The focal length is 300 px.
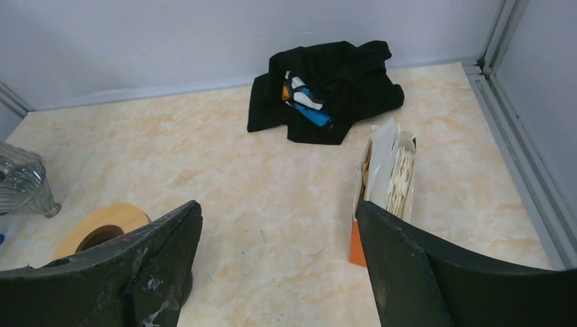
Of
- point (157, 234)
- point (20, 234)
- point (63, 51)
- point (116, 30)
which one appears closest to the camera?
point (157, 234)

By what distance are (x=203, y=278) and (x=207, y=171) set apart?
20.0cm

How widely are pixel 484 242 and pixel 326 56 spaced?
375 mm

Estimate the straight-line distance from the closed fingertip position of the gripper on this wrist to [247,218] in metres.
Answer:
0.343

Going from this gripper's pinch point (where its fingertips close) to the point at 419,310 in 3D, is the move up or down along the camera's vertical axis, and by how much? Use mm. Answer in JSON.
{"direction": "down", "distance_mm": 21}

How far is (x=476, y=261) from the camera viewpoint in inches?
2.92

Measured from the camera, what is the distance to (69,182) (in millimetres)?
614

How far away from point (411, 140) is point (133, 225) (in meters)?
0.340

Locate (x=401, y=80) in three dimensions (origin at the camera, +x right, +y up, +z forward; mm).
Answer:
(230, 173, 600)

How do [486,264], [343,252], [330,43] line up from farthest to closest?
[330,43], [343,252], [486,264]

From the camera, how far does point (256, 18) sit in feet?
1.955

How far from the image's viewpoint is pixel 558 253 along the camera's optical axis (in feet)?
1.248

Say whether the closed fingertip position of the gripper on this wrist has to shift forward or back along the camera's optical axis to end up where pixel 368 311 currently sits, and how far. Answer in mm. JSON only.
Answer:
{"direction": "forward", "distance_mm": 218}

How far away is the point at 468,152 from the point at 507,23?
0.279m

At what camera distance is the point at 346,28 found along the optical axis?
0.598 metres

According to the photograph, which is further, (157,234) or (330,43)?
(330,43)

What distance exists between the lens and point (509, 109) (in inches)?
21.86

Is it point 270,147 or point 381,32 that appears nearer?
point 270,147

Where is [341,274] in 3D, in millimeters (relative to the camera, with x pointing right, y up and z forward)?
(72, -147, 399)

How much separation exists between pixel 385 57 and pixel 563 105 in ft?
0.918

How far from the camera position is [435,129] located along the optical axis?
1.681 ft

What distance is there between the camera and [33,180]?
51.5 cm

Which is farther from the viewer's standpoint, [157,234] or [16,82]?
[16,82]

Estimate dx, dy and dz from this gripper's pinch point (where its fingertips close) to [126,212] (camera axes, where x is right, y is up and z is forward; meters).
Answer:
(-0.190, -0.035, 0.202)

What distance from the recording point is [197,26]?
61.9cm

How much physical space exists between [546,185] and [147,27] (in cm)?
80.0

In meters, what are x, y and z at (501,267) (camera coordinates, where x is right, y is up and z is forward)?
(0.049, -0.024, 0.067)
